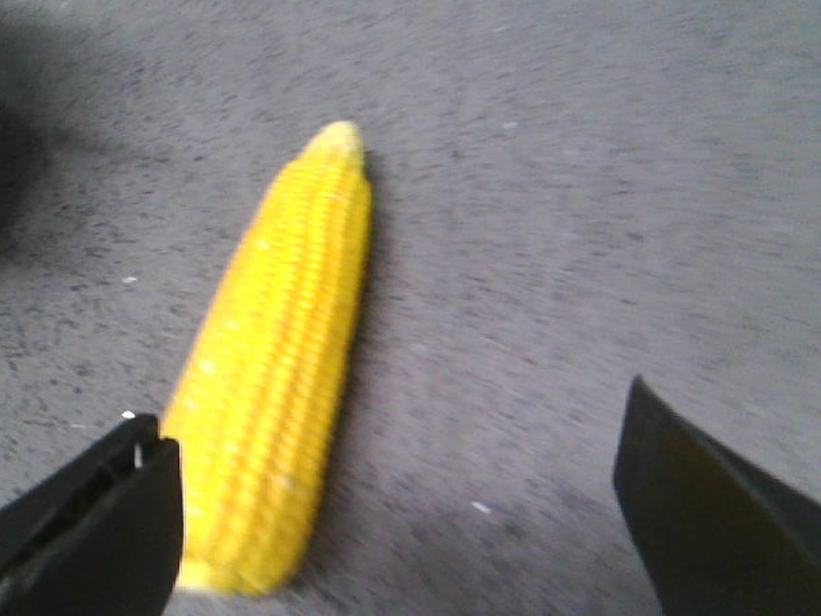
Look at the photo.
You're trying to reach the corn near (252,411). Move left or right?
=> left
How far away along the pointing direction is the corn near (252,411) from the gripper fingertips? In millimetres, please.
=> 72 millimetres
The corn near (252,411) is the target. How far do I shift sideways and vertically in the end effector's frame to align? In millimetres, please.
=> left by 42 millimetres and down by 36 millimetres
